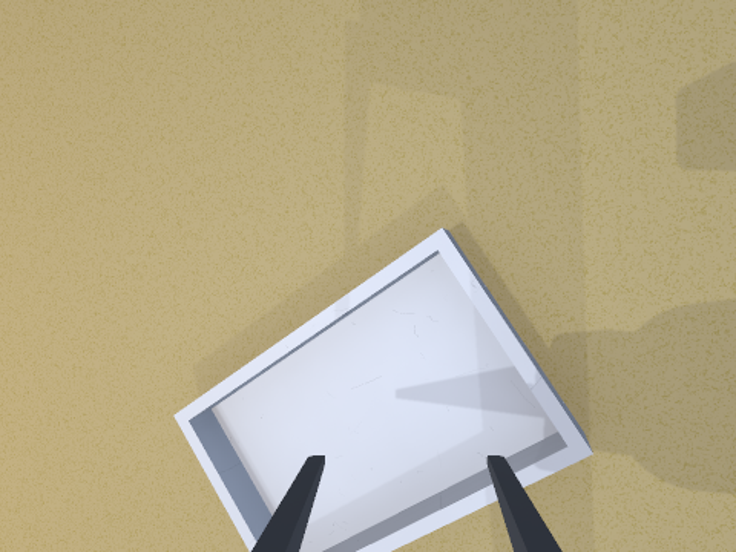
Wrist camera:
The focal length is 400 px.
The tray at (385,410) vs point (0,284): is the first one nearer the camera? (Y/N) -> Y
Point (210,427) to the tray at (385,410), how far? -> Around 4.3 inches
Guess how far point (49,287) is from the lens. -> Around 11.8 inches
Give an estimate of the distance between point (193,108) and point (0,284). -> Around 8.0 inches
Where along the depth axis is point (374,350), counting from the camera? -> Around 8.6 inches
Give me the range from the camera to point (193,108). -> Around 10.0 inches
